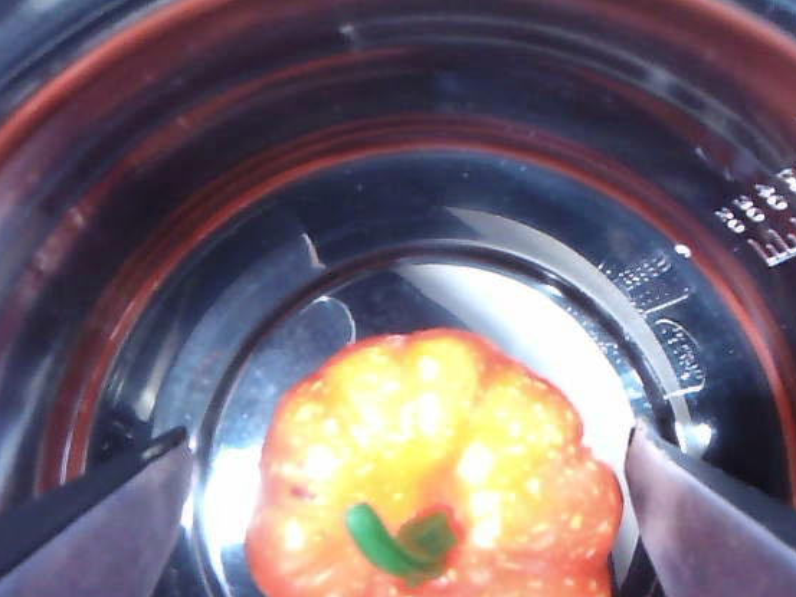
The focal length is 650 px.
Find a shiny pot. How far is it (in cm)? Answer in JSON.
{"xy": [746, 164], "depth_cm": 13.5}
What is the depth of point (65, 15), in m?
0.10
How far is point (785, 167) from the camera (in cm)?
13.0
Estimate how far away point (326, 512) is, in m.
0.11
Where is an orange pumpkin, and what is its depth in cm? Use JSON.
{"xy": [444, 479], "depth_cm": 11.2}
